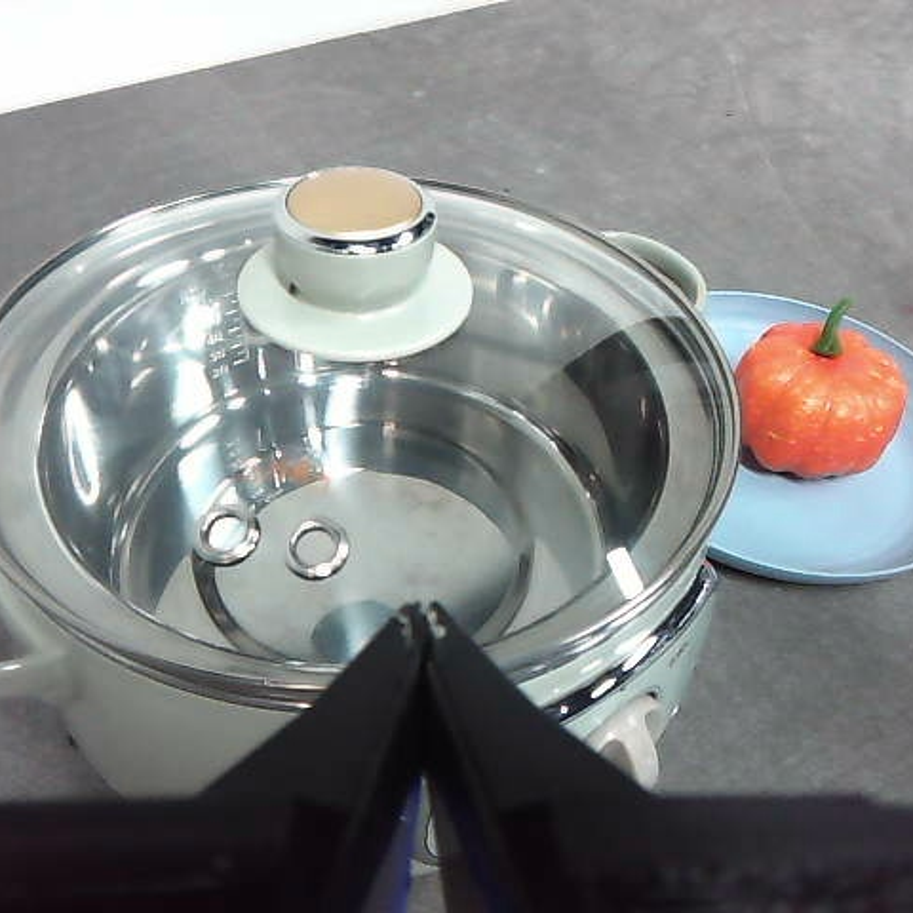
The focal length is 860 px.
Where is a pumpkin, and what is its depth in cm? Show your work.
Pixel: (822, 394)
Endpoints: (790, 324), (848, 473)
Size in pixels = sqrt((848 - 790)**2 + (473 - 324)**2) = 160 px
Real size ~ 7.7 cm
Distance from the camera = focal length * real size / size in pixels = 860 * 7.7 / 160 = 41.4 cm
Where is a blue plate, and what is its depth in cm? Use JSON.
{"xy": [874, 524], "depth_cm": 41.2}
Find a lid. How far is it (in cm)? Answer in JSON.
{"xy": [219, 480], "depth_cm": 33.9}
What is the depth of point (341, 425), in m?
0.36
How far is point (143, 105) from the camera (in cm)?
69.2
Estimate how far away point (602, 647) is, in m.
0.21
